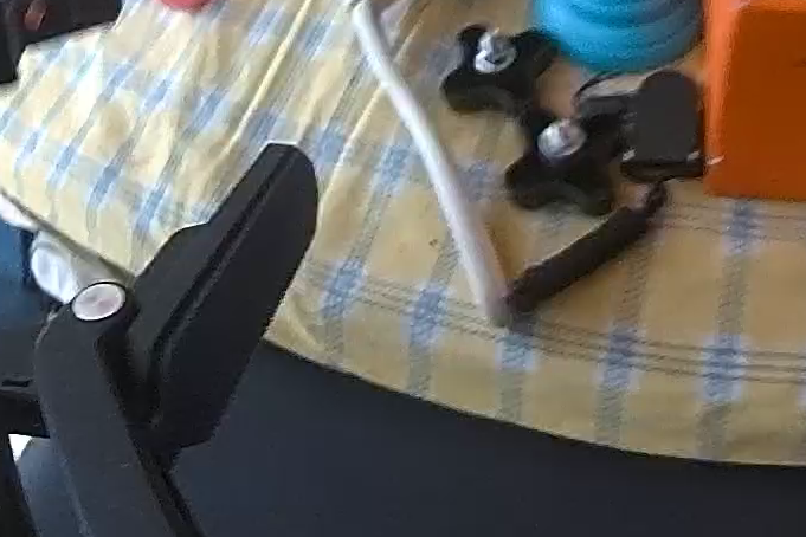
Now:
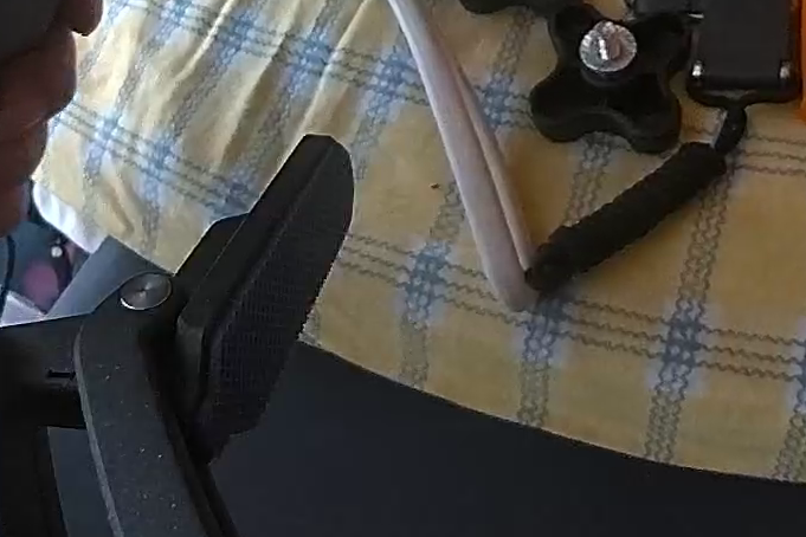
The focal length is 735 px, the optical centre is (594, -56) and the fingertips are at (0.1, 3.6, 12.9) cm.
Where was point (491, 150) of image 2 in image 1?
[475, 215]
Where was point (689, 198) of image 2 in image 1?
[623, 247]
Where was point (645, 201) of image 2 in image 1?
[590, 250]
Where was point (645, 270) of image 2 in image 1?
[592, 299]
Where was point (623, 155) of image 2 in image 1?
[574, 217]
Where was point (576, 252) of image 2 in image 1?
[540, 286]
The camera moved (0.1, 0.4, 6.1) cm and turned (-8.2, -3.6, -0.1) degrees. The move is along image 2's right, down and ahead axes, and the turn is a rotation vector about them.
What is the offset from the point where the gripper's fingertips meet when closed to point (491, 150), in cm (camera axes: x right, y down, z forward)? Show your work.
In image 1: (475, 215)
Lens distortion: too large to triangulate
Estimated depth ≈ 16.9 cm
Right of the camera ≈ -2.4 cm
Down from the camera ≈ 4.9 cm
From the fingertips = (right, down, depth) − fingertips = (-2.4, 4.9, 16.9) − (0.1, 3.6, 12.9) = (-2.5, 1.3, 4.0) cm
Between the fingers? no
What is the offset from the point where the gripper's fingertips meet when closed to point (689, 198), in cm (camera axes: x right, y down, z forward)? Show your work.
In image 1: (623, 247)
Lens distortion: too large to triangulate
Estimated depth ≈ 15.7 cm
Right of the camera ≈ 2.1 cm
Down from the camera ≈ 5.7 cm
From the fingertips = (right, down, depth) − fingertips = (2.1, 5.7, 15.7) − (0.1, 3.6, 12.9) = (2.0, 2.1, 2.8) cm
Between the fingers? no
